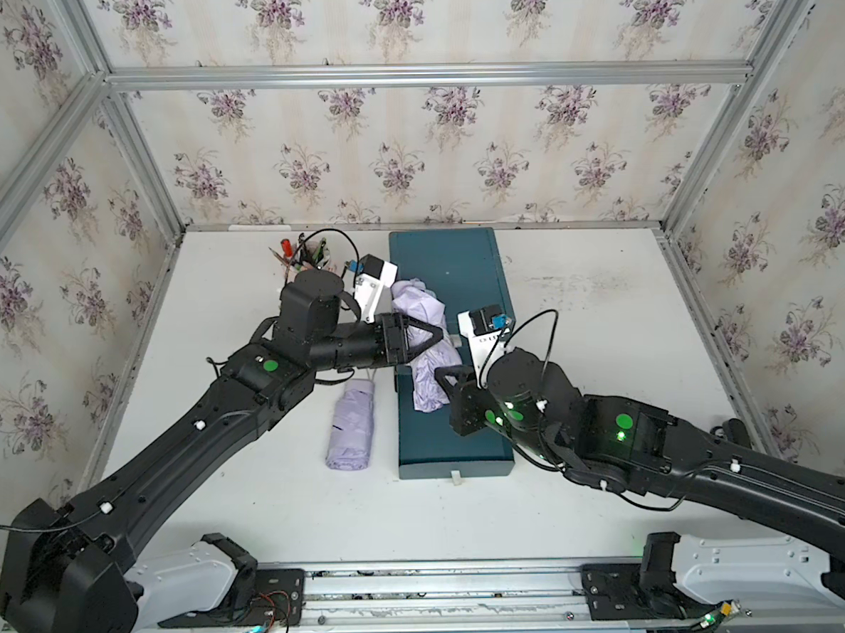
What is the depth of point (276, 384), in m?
0.538
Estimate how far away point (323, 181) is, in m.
1.179
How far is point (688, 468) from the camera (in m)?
0.456
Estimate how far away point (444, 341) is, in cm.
70.0
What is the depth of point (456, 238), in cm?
90.3
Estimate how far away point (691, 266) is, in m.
1.214
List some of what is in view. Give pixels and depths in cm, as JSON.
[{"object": "aluminium rail beam", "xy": [495, 597], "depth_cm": 76.1}]
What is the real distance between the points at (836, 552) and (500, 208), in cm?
91.3
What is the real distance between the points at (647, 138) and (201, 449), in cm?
104.2
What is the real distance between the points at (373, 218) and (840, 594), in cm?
101.4
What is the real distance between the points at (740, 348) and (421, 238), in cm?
70.0
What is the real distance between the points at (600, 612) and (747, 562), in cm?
26.2
